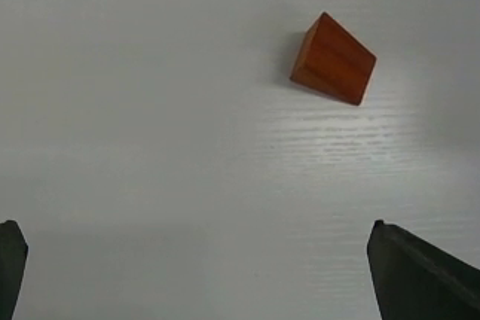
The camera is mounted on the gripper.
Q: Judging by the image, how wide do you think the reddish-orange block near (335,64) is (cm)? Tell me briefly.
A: To fit around the reddish-orange block near (335,64), the fingers should spread 3.3 cm.
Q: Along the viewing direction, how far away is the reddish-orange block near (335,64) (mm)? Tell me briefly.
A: The reddish-orange block near (335,64) sits 297 mm from the camera.
